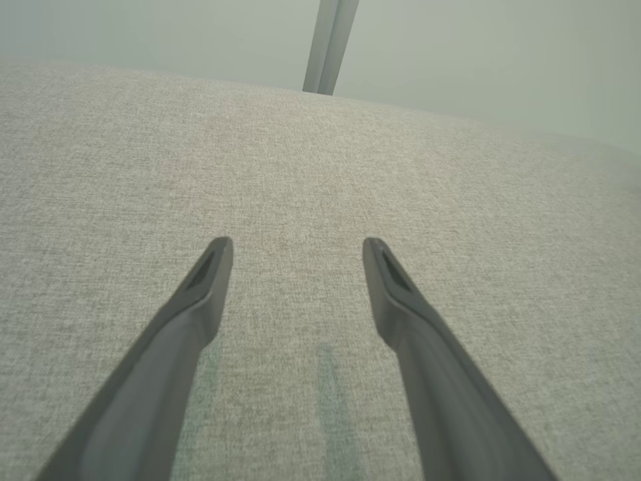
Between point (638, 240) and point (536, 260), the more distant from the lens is point (638, 240).
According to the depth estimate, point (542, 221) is 25 cm from the camera.
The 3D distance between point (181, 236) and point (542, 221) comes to 25 cm.
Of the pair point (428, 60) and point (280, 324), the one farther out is point (428, 60).
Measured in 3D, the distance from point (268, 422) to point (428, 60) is 73 cm.
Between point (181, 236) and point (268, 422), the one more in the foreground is point (268, 422).
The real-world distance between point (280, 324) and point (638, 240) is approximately 30 cm.
